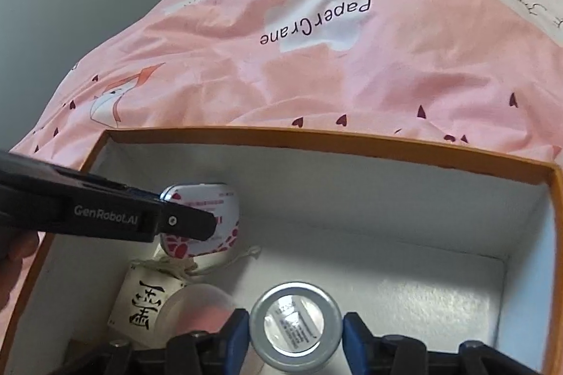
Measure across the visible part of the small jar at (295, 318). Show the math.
Physical size ≈ 3.8 cm
Edge pixels: (294, 281), (298, 374)
Size in pixels = √((298 − 294)² + (374 − 281)²) = 93 px
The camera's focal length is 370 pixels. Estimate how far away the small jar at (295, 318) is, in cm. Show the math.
Depth = focal length × physical size / size in pixels = 370 × 3.8 / 93 = 15.1 cm
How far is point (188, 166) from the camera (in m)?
0.257
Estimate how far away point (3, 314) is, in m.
0.245
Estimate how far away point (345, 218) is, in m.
0.259
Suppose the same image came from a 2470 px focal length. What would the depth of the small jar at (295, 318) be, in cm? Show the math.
Depth = focal length × physical size / size in pixels = 2470 × 3.8 / 93 = 100.9 cm
